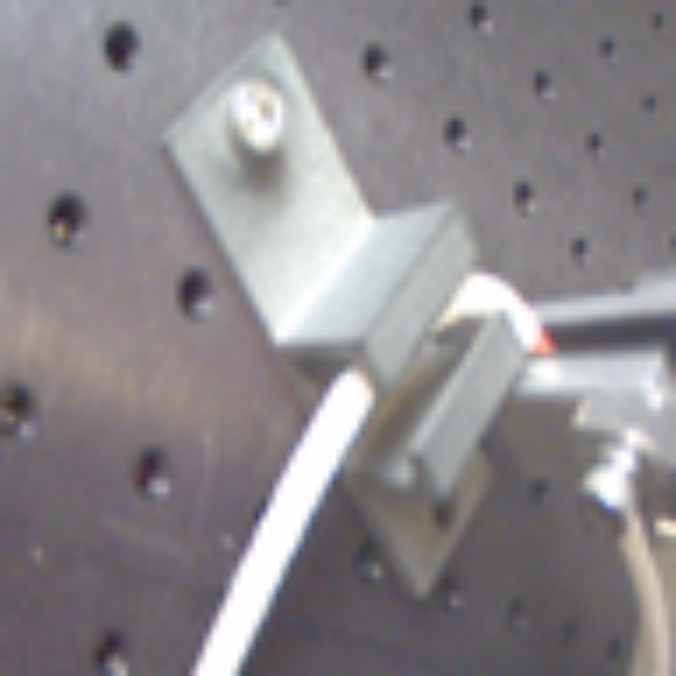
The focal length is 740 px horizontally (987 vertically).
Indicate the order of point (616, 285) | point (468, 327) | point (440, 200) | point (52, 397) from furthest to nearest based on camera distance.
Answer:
point (616, 285), point (440, 200), point (468, 327), point (52, 397)

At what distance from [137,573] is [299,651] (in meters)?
0.035

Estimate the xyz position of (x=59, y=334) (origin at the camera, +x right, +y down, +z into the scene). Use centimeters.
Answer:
(-4.4, -0.1, 11.2)

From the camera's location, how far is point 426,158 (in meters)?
0.157

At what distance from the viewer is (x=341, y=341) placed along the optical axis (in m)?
0.116

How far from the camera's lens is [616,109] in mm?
201

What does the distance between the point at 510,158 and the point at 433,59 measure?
0.028 meters

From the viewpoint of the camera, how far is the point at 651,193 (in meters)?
0.212

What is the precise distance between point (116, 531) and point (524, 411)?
0.072 m

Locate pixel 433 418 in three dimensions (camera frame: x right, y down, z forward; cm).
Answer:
(1.6, 1.0, 12.1)

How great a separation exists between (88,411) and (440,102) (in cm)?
9.1

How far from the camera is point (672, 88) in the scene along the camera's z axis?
222 mm

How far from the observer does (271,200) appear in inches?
5.19

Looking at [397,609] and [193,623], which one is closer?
[193,623]

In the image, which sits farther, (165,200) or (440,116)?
(440,116)

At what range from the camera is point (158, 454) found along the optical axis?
0.410ft

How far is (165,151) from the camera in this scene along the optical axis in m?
0.123
